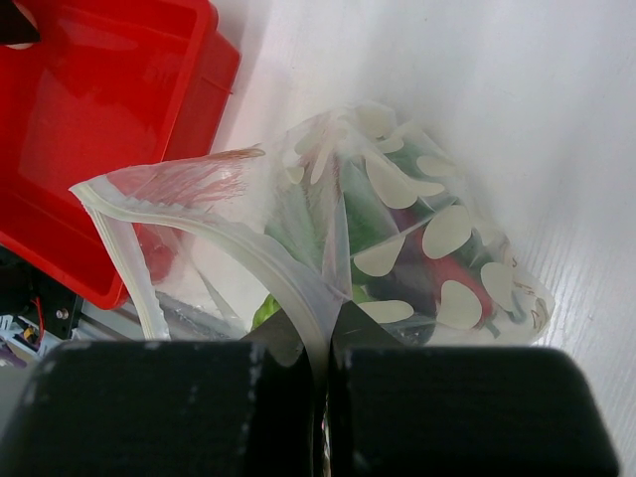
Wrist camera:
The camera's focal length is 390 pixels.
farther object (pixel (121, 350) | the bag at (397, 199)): the bag at (397, 199)
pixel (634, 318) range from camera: 254 millimetres
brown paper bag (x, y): no brown paper bag visible
